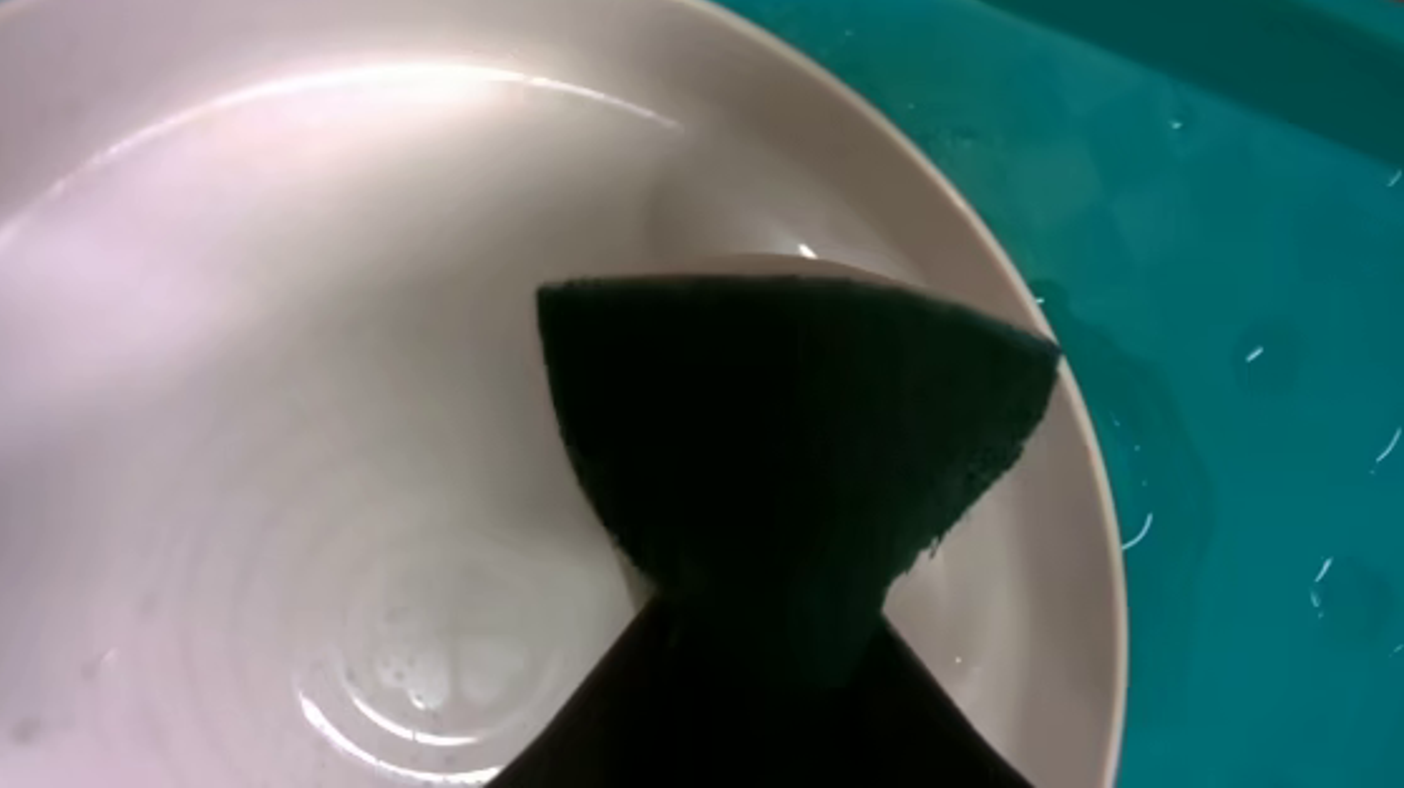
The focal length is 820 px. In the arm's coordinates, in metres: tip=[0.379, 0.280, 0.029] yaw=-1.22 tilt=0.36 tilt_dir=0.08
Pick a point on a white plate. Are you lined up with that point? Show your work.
White plate: at (320, 129)
Where the gripper would land: (755, 630)
Gap right in the picture ≈ -0.061 m
Gap up in the picture ≈ 0.062 m
Picture right, in the arm's axes = (cos(yaw), sin(yaw)) = (cos(-1.22), sin(-1.22)) = (0.344, -0.939)
Picture up, in the arm's axes = (-sin(yaw), cos(yaw)) = (0.939, 0.344)
Move = gap right × picture right + gap up × picture up = -0.061 × (0.344, -0.939) + 0.062 × (0.939, 0.344) = (0.037, 0.079) m
Goal = tip + move = (0.379, 0.280) + (0.037, 0.079) = (0.416, 0.359) m
Distance to move = √(0.037² + 0.079²) = 0.087 m
Lined up (within 0.02 m)? 0.087 ≥ 0.02, so no
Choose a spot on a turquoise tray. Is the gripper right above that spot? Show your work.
Turquoise tray: at (1259, 167)
Where the gripper would land: (755, 630)
Gap right in the picture ≈ 0.083 m
Gap up in the picture ≈ 0.058 m
Picture right, in the arm's axes = (cos(yaw), sin(yaw)) = (cos(-1.22), sin(-1.22)) = (0.344, -0.939)
Picture up, in the arm's axes = (-sin(yaw), cos(yaw)) = (0.939, 0.344)
Move = gap right × picture right + gap up × picture up = 0.083 × (0.344, -0.939) + 0.058 × (0.939, 0.344) = (0.083, -0.058) m
Goal = tip + move = (0.379, 0.280) + (0.083, -0.058) = (0.462, 0.222) m
Distance to move = √(0.083² + (-0.058)²) = 0.101 m
Lined up (within 0.02 m)? 0.101 ≥ 0.02, so no
